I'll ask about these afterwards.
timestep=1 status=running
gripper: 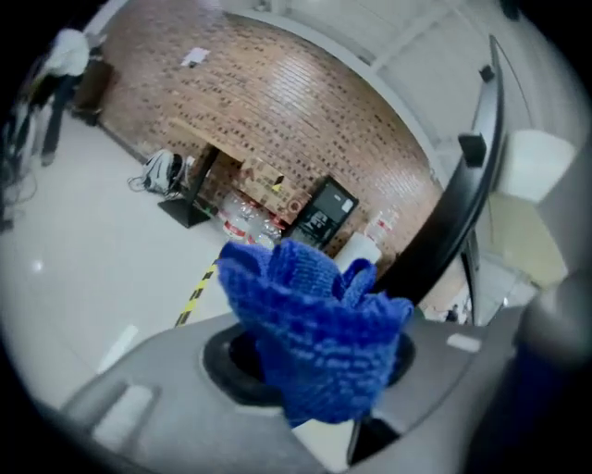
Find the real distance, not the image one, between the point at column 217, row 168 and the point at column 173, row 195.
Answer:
It's about 56 cm.
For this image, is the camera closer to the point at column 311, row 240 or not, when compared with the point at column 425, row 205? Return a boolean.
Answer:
True
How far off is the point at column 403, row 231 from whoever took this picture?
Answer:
I'd say 181 cm.
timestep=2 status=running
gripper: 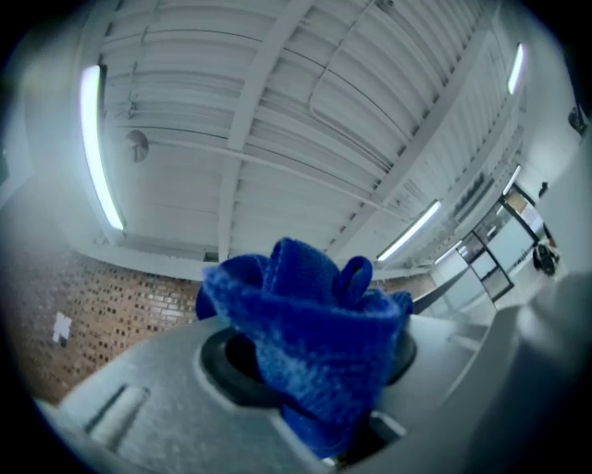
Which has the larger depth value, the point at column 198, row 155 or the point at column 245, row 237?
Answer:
That's the point at column 245, row 237.
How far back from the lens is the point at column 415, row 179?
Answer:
About 132 cm.
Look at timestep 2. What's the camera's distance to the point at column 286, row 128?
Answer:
Around 81 cm.
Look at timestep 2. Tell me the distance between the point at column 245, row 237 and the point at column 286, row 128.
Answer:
The distance is about 118 cm.
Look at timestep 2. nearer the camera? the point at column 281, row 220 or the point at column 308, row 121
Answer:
Should be the point at column 308, row 121.
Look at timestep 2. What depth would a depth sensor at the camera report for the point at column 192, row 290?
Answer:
The depth is 116 cm.
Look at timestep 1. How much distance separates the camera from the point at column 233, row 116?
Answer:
It's about 110 cm away.
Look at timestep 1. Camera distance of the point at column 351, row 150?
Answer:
Around 136 cm.
